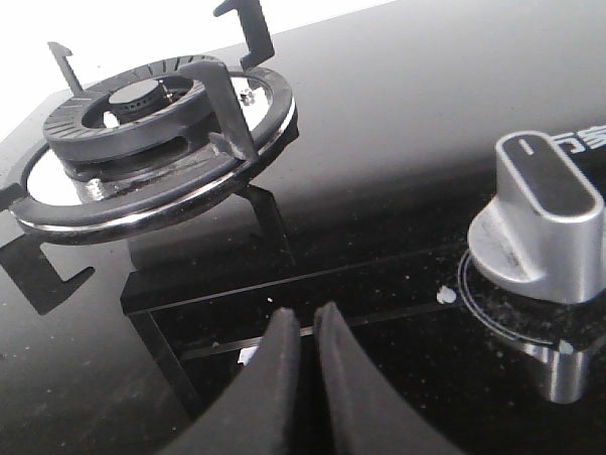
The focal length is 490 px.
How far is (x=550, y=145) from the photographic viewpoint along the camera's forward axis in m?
0.136

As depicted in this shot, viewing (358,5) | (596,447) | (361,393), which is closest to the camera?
(361,393)

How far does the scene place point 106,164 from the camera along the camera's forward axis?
277mm

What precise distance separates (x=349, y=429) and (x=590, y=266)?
0.086m

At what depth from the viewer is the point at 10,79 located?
1.903 ft

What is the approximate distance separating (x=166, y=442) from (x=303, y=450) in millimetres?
81

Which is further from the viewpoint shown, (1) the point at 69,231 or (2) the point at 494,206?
(1) the point at 69,231

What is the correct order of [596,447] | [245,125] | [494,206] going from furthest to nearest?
[245,125]
[494,206]
[596,447]

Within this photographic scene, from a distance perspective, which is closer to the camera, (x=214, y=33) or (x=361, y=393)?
(x=361, y=393)

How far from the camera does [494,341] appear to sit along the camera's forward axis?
5.45 inches

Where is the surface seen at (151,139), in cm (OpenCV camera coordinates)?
(-8.1, -4.7, 26.4)

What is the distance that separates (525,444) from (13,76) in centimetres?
65.8

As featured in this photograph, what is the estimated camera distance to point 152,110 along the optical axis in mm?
294

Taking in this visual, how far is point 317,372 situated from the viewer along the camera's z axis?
89mm

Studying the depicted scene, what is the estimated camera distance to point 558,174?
12.5 cm

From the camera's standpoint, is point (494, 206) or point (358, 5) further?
point (358, 5)

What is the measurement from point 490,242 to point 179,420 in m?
0.104

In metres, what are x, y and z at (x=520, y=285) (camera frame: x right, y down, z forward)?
(0.057, 0.015, 0.130)

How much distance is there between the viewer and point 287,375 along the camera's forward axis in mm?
75

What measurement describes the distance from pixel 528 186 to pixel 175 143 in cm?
19.9

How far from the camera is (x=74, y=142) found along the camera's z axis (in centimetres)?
27.0

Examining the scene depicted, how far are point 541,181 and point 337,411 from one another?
87mm

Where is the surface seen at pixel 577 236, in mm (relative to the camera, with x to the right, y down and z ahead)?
(63, 2, 114)
